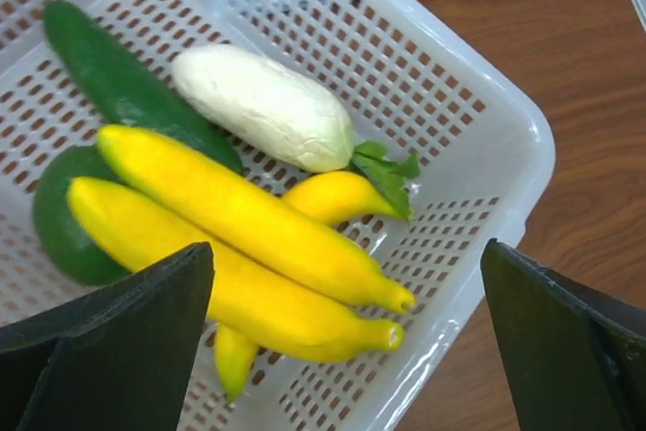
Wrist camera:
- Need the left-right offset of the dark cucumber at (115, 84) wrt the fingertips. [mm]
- Left 141mm.
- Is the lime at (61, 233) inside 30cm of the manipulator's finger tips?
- Yes.
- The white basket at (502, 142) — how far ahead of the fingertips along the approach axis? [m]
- 0.114m.
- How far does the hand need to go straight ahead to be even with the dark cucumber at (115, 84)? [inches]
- 5.9in.
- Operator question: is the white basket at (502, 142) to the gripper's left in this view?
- No.
